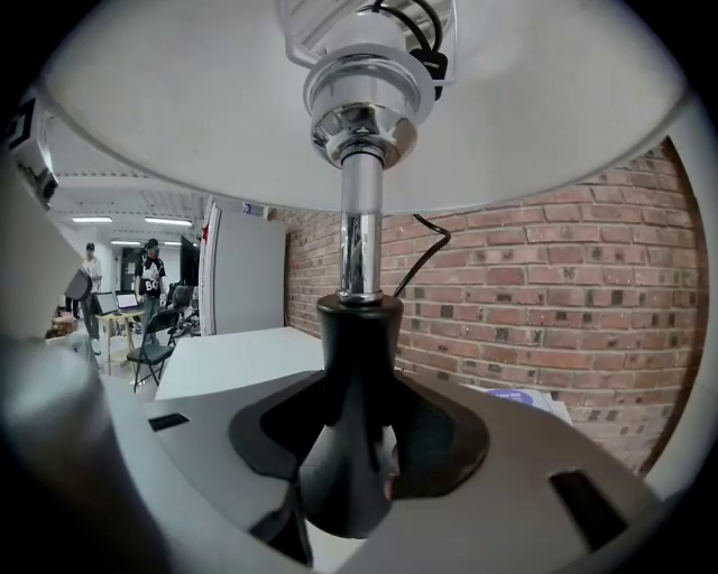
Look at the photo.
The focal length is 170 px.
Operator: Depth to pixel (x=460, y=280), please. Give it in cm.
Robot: Maybe 48.7 centimetres.
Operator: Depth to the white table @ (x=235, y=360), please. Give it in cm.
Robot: Maybe 47.1 centimetres.
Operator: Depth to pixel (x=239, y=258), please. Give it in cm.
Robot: Maybe 96.2 centimetres.
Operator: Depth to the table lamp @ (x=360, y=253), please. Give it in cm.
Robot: Maybe 6.4 centimetres.
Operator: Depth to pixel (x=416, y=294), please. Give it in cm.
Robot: Maybe 58.8 centimetres.
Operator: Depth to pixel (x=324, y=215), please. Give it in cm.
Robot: Maybe 99.0 centimetres.
